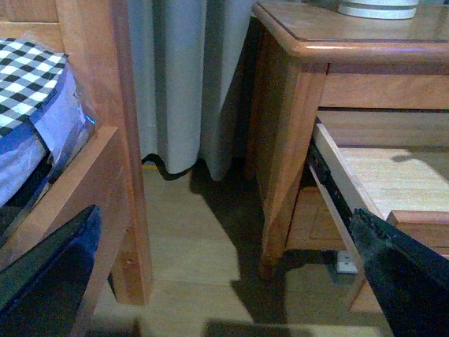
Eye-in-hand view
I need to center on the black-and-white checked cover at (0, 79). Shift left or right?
left

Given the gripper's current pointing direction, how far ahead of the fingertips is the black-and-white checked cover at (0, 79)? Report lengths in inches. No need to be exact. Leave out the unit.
8

